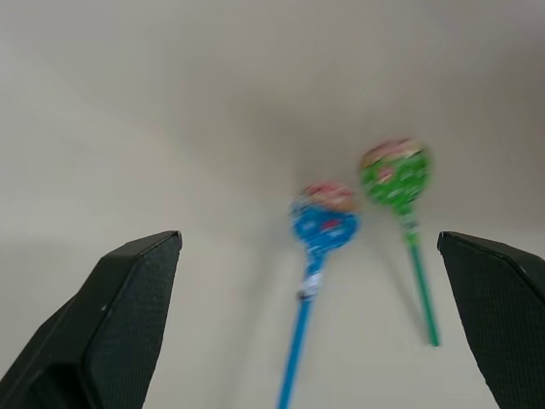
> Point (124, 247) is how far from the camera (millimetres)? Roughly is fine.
82 mm
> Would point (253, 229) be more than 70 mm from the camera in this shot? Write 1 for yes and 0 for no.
1
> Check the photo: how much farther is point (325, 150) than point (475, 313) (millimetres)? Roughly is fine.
73 mm
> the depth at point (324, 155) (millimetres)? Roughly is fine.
156 mm
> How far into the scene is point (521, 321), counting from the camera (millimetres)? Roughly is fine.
68 mm
